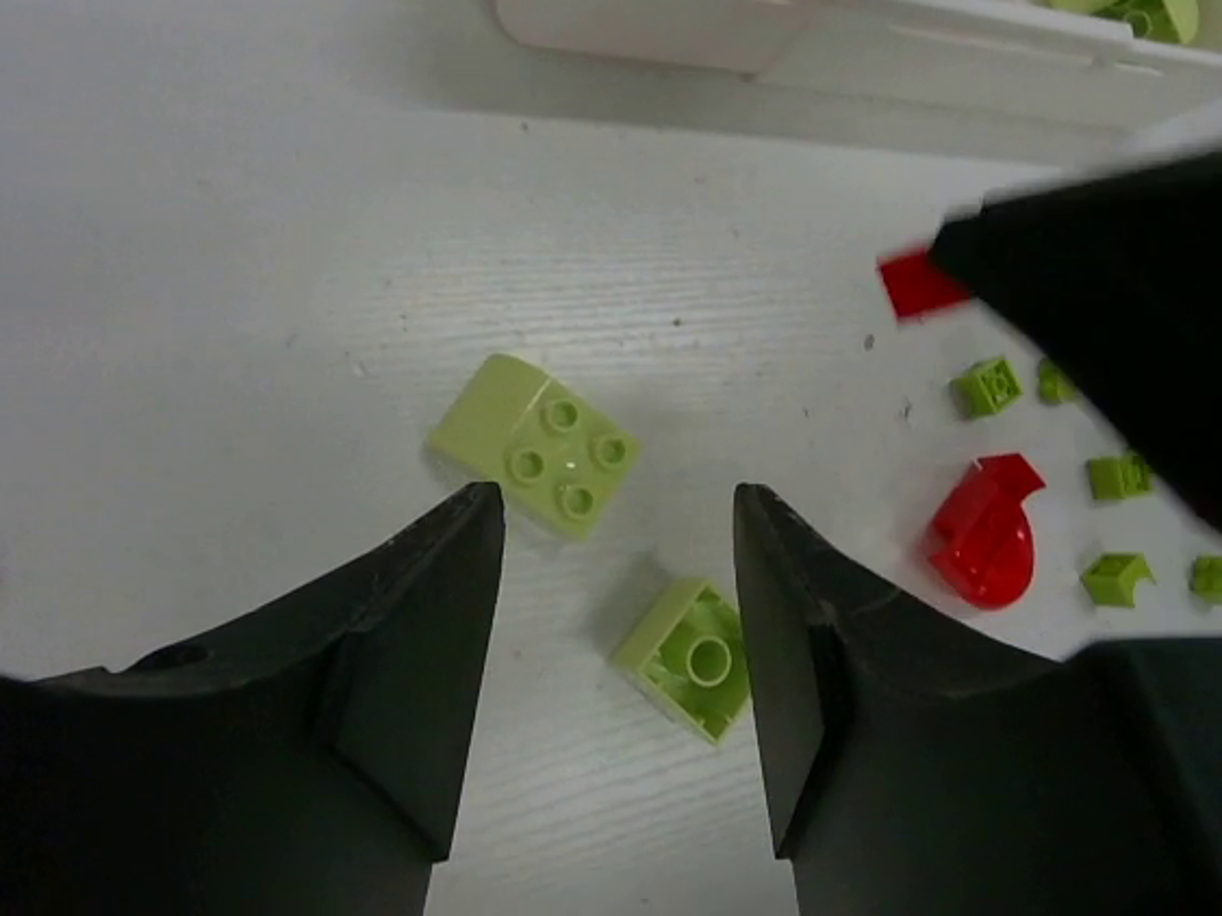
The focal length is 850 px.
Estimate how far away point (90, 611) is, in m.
0.194
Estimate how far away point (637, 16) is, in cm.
23.6
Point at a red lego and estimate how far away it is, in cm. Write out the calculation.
Location: (984, 556)
Opposite edges: (974, 605), (995, 456)
Apparent size = √((995 − 974)² + (605 − 456)²) = 150 px
Physical size ≈ 5.0 cm
Depth = focal length × physical size ÷ apparent size = 850 × 5.0 ÷ 150 = 28.3 cm
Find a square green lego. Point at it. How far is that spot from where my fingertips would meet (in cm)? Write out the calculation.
Where the fingertips would meet: at (629, 500), depth ≈ 14.9 cm
Square green lego: at (515, 426), depth ≈ 21.9 cm
Forward = object depth − fingertip depth = 21.9 − 14.9 = 7.0 cm
Right of the fingertips ≈ -3.2 cm
Down from the fingertips ≈ -1.1 cm
Total distance = √(forward² + right² + down²) = √(7.0² + (-3.2)² + (-1.1)²) = 7.8 cm
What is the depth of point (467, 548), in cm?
12.1
